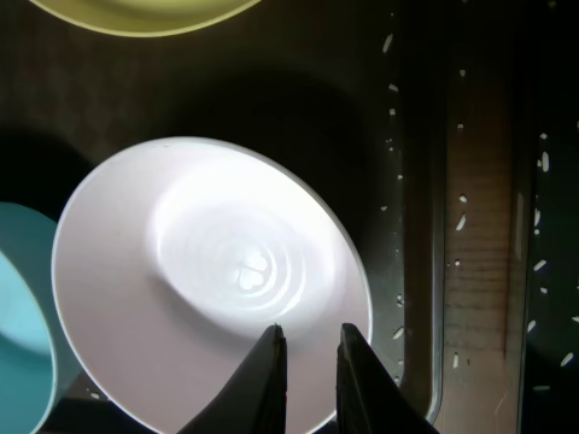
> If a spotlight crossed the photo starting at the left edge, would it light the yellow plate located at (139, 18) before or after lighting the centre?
Before.
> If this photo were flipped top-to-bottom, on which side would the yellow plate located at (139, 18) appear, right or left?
Left.
